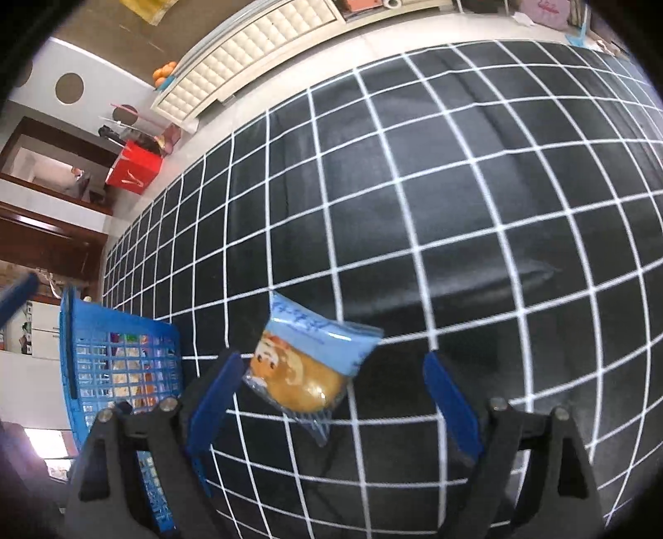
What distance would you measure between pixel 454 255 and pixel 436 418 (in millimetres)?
90

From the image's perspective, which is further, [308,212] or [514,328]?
[308,212]

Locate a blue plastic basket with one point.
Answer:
(83, 373)

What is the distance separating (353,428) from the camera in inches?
5.29

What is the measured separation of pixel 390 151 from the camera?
152 millimetres

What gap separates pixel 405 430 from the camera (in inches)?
4.76

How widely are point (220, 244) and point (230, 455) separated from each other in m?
0.19

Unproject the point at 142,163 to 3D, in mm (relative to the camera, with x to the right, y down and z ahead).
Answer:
(-1330, -820, 1249)

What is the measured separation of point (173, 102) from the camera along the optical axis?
0.96 metres

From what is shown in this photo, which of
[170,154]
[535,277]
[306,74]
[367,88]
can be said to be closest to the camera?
[535,277]

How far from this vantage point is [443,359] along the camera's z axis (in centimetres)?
9.4

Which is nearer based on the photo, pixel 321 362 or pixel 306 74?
pixel 321 362

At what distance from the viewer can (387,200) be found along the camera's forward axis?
0.15m

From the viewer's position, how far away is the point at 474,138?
0.13 metres

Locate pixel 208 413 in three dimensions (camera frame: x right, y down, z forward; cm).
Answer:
(-4.2, 4.5, 7.0)

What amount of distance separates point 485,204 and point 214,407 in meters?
0.16

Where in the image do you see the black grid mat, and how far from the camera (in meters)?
(414, 186), 0.141 meters

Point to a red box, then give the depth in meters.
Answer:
[134,168], 1.232 meters

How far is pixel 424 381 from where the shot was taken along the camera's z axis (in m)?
0.12

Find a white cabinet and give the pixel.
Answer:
(248, 49)

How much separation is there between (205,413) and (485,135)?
20.6cm
